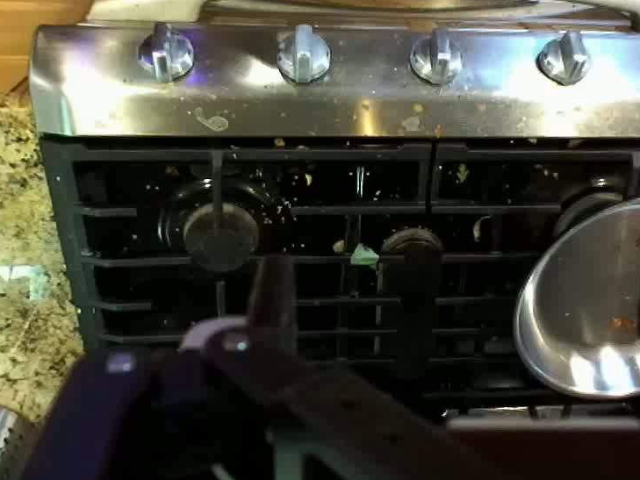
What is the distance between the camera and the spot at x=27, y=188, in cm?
66.5 centimetres.
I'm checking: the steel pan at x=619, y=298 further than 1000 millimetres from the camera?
No.
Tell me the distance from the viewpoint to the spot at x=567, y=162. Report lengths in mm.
671 millimetres.
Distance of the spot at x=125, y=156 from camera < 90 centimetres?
Yes.
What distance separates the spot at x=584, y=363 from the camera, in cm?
74.7 centimetres.
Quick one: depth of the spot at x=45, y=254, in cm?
70.7 centimetres.
